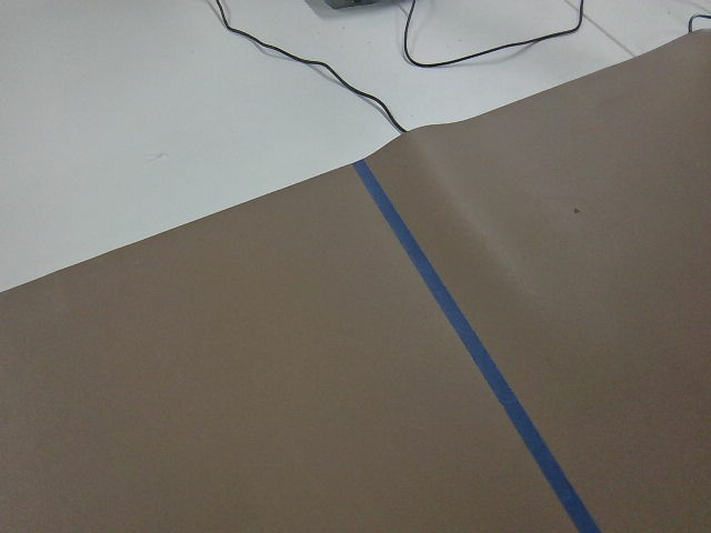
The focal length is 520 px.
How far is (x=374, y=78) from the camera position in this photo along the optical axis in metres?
0.624

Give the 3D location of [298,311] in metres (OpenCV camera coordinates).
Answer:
(-0.038, 0.028, 0.343)

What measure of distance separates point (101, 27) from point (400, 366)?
665mm

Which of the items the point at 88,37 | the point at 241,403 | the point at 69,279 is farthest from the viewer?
the point at 88,37

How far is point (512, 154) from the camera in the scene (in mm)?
406

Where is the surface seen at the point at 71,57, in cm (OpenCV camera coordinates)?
(-37.0, -27.6, 66.9)

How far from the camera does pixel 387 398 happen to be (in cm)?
31.0

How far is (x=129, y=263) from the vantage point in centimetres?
37.0

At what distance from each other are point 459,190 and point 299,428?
20.7 centimetres

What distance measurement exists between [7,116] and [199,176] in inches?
10.67

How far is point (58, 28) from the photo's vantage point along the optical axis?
2.309 feet

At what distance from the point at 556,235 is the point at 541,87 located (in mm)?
316

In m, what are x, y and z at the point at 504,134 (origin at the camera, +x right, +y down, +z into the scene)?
(0.120, -0.109, 0.417)

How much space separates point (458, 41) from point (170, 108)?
36.5 centimetres

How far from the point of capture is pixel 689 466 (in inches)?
11.02

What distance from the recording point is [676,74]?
0.444 meters

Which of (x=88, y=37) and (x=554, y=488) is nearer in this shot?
(x=554, y=488)

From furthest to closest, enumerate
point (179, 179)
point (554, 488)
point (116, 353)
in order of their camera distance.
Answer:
point (179, 179), point (116, 353), point (554, 488)

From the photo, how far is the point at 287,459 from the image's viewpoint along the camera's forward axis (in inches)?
11.59

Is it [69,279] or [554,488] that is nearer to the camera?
[554,488]

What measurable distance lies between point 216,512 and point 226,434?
42 millimetres

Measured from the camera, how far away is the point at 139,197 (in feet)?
1.761

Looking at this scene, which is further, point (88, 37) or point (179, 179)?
point (88, 37)
